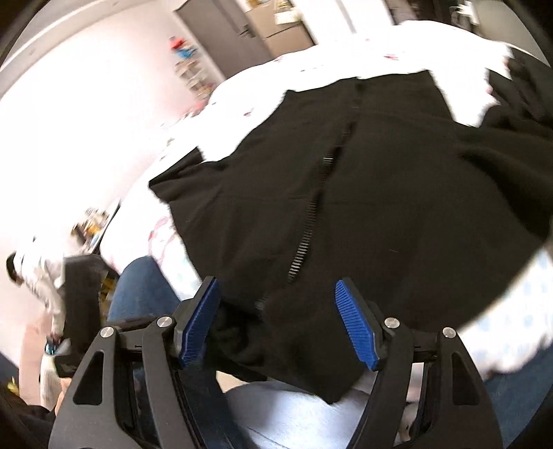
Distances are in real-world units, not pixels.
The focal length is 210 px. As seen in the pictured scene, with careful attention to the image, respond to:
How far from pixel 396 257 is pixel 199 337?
0.621 feet

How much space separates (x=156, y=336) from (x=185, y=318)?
16 mm

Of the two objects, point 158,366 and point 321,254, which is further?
point 321,254

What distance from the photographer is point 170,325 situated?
69 millimetres

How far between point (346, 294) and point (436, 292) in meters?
0.12

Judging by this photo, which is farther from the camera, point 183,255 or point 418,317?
point 183,255

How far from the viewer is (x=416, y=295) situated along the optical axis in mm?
157

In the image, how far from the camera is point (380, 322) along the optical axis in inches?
2.91

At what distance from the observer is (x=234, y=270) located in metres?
0.27

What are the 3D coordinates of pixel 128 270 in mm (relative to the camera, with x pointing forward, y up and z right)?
(176, -45, -152)

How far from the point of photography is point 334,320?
0.18m

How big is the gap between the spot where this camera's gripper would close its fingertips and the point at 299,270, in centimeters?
10.3

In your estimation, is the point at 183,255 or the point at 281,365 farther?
the point at 183,255

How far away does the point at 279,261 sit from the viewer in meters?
0.25

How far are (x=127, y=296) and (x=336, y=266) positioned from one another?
0.693 feet

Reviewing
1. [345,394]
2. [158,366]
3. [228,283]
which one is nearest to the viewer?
[158,366]

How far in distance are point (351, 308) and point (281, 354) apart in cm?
12.9

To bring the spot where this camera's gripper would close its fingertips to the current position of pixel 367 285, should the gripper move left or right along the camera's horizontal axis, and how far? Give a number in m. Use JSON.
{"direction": "right", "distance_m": 0.086}

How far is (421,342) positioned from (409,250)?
14.6 centimetres

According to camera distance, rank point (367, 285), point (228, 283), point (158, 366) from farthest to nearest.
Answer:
point (228, 283) → point (367, 285) → point (158, 366)

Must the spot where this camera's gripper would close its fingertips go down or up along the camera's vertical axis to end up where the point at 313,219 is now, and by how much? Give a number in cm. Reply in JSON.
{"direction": "up", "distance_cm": 4.5}

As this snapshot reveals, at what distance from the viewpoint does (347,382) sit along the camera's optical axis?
140 millimetres

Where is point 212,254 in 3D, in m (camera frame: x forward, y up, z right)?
(0.306, -0.042, -0.096)

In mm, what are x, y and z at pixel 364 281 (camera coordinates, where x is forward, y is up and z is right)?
(190, -54, 85)

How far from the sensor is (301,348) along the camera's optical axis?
17.7cm

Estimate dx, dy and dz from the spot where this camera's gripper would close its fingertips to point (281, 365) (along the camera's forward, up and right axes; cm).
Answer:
(5.1, -10.3, 0.4)

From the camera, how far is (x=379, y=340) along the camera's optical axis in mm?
65
